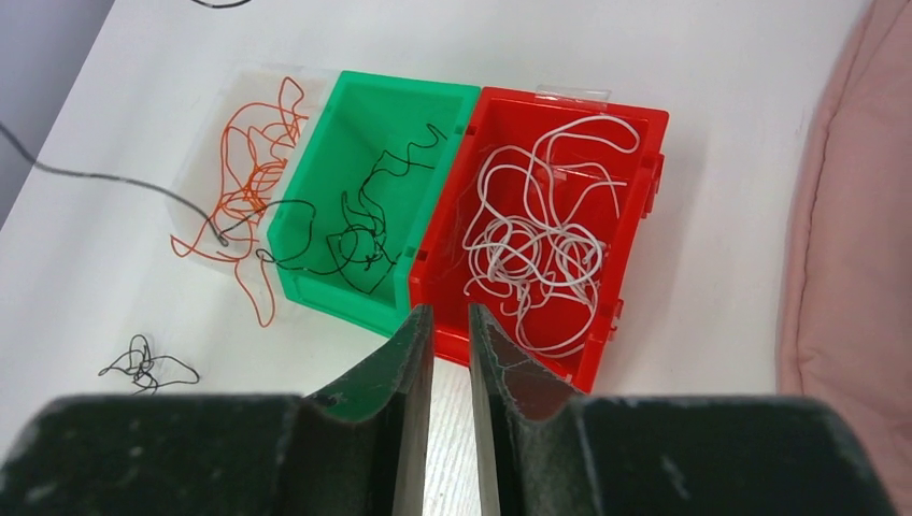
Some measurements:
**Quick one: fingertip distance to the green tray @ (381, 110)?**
264 mm

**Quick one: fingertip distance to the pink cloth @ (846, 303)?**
251 mm

